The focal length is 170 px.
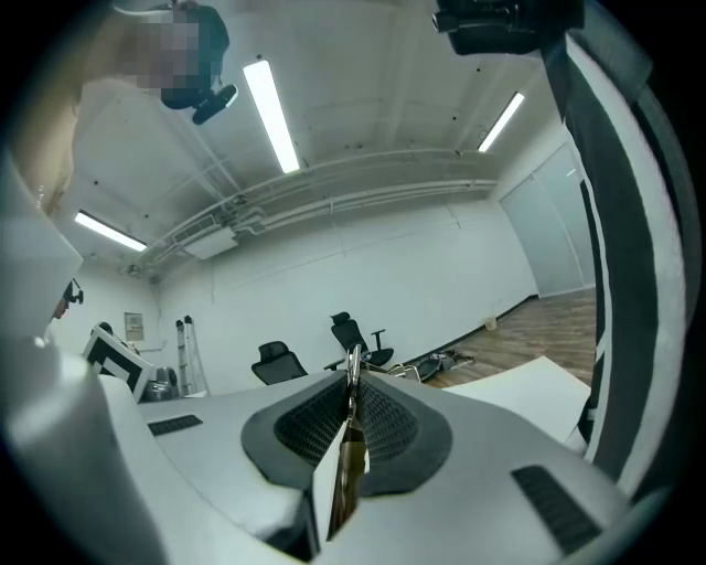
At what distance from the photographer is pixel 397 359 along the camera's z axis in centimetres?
239.5

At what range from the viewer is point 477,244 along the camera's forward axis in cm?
279.1

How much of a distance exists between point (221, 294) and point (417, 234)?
361.5 centimetres

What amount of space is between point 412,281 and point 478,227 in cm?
201.2

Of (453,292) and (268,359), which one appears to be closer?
(268,359)

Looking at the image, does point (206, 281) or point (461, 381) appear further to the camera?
point (206, 281)

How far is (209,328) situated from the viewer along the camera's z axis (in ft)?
7.613

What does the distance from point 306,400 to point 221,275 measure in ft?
11.073

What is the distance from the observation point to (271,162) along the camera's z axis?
2.029 m

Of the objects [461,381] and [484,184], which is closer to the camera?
[461,381]

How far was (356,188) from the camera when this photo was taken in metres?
2.721

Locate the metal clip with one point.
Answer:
(353, 446)

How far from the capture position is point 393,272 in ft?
8.631

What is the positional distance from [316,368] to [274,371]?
3.494 feet

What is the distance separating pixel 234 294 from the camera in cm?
245.2

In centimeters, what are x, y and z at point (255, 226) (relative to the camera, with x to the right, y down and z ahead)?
(-150.4, -92.2, 224.3)

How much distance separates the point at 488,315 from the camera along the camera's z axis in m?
2.561

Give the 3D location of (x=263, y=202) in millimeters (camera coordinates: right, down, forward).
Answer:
(-1402, -1308, 2222)
